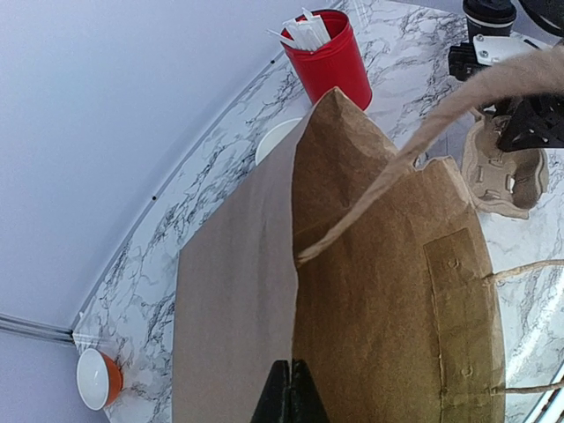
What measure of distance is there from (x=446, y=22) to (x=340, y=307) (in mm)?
598

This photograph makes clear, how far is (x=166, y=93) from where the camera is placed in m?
0.511

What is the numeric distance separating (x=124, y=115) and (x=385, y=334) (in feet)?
1.775

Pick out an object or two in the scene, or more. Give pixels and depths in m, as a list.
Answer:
- bag (388, 291): 0.215 m

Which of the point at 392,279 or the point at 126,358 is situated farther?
the point at 126,358

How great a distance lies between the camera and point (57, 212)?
46.3 centimetres

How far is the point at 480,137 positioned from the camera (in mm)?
262

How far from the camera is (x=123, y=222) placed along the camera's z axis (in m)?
0.586

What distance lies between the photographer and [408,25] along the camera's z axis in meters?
0.498

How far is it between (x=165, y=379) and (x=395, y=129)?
541mm

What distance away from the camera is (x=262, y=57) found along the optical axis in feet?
2.016

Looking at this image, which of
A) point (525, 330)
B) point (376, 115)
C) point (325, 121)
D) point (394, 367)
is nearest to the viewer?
point (325, 121)

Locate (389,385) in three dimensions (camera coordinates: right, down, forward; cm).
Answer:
(7.7, 12.8, 19.3)

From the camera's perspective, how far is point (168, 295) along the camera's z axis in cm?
47.3

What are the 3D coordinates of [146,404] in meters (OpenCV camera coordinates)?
(-0.244, 0.323, 0.407)

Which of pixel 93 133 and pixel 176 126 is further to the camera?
pixel 176 126

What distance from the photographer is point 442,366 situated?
0.167m

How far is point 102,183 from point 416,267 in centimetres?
56.4
